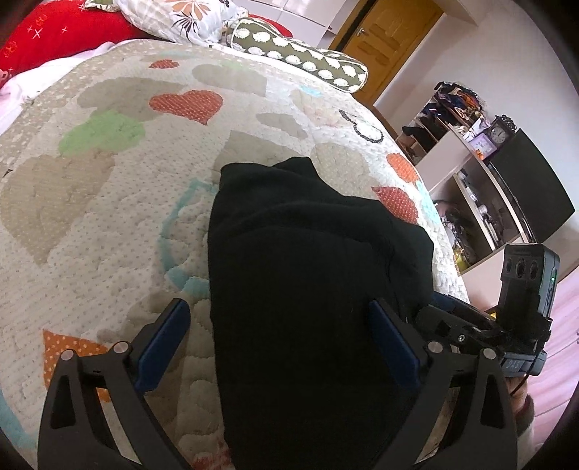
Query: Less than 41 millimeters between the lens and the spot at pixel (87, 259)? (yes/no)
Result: no
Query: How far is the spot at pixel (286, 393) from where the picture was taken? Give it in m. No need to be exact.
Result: 0.09
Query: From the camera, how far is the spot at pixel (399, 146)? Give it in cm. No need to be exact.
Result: 190
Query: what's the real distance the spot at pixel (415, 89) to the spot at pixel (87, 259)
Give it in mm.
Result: 3052
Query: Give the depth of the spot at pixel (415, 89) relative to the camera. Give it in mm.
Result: 1842
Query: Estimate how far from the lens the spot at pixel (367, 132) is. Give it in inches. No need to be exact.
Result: 14
